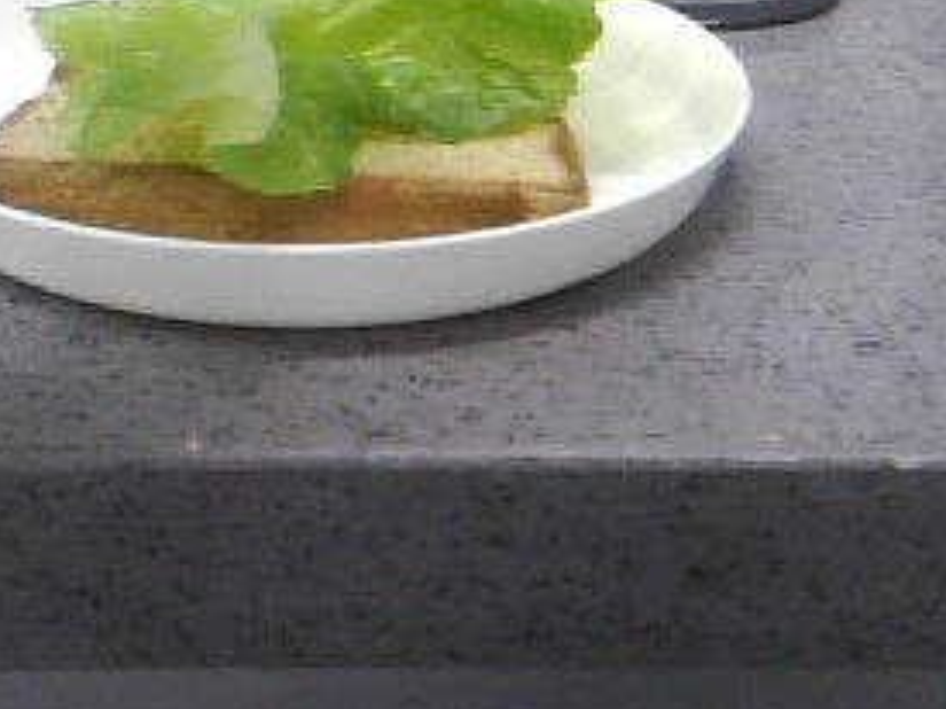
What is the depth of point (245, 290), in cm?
28.1
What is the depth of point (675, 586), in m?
0.267
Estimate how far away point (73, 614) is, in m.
0.269
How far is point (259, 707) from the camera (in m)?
0.302
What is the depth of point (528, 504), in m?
0.261
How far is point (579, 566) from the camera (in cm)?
26.5
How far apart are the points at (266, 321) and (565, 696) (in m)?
0.087
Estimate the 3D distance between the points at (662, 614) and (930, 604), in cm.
4.3
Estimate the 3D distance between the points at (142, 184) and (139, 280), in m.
0.029
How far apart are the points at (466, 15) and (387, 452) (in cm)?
10.6
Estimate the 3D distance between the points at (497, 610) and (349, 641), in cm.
2.4
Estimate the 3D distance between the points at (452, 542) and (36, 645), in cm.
6.9
